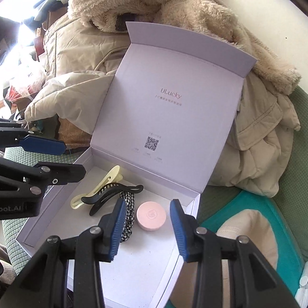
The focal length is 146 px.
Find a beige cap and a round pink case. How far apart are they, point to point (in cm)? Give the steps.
Beige cap: at (259, 230), depth ≈ 21.2 cm
Round pink case: at (151, 216), depth ≈ 23.3 cm
Offset in the image plane ≈ 23.6 cm
Depth offset = 23.3 − 21.2 = 2.1 cm
Distance = √(offset in the image plane² + depth offset²) = √(23.6² + 2.1²) = 23.7 cm
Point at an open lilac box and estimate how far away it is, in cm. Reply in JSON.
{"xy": [138, 272], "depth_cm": 18.5}
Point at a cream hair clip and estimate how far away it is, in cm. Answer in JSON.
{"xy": [99, 186], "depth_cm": 25.1}
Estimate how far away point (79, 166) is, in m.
0.131
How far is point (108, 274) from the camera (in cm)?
17.4
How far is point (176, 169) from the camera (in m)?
0.238
